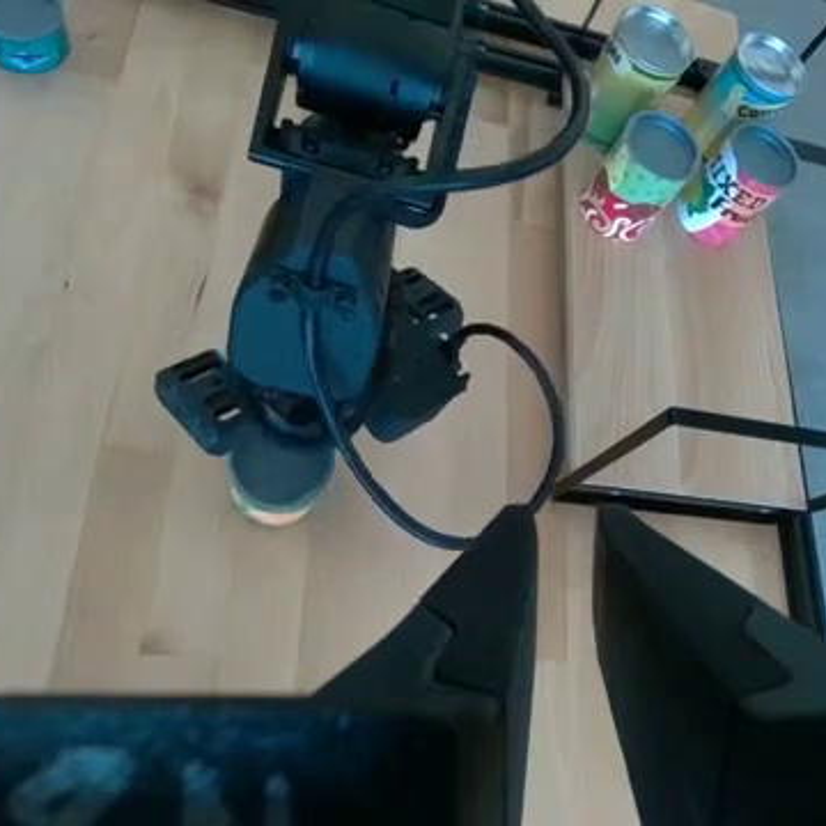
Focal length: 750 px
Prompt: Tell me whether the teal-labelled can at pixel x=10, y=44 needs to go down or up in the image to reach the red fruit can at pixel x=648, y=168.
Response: Down

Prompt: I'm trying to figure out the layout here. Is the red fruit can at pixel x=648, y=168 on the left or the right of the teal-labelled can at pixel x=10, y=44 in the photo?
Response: Right

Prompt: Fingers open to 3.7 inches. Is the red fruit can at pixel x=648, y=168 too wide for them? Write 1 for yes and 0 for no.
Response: 0

